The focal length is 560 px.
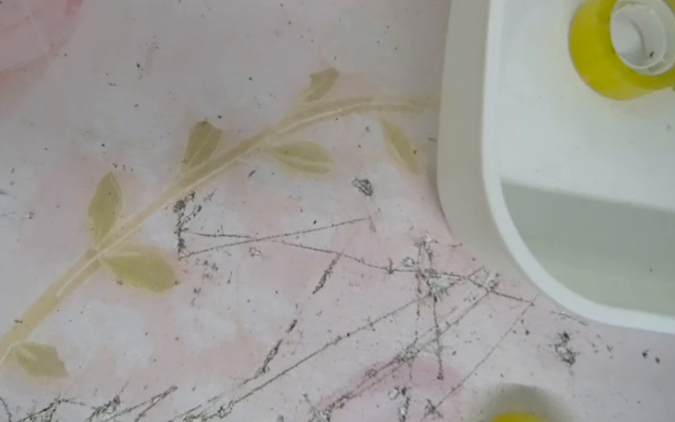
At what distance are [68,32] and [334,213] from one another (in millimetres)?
131

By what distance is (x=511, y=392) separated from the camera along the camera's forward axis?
0.26m

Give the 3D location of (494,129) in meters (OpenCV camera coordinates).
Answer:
(0.049, -0.025, 0.187)

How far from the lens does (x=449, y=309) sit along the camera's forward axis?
0.830ft

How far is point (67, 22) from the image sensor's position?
0.705 feet

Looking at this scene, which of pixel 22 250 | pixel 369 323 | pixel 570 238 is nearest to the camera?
pixel 22 250

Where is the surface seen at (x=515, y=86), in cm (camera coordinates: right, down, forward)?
(7.8, -5.3, 26.2)

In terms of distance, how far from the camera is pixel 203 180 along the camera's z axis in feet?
0.75

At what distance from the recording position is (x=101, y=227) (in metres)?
0.22

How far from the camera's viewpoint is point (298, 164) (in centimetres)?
23.8

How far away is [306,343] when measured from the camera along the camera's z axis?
23.6 centimetres

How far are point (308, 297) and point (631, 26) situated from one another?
18.9cm

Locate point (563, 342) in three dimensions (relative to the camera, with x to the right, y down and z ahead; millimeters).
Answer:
(96, 52, 266)

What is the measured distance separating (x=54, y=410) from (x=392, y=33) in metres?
0.20

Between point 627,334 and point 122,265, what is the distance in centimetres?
22.1

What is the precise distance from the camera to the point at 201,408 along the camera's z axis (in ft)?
0.74

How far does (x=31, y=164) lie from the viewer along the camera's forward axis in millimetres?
210

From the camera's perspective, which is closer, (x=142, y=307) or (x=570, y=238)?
(x=142, y=307)

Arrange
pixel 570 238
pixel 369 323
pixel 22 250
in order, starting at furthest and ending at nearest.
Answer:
pixel 570 238, pixel 369 323, pixel 22 250

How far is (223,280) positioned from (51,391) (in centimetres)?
7.6

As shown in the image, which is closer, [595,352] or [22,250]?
[22,250]

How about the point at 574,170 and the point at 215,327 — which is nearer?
the point at 215,327

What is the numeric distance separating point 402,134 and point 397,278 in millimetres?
58
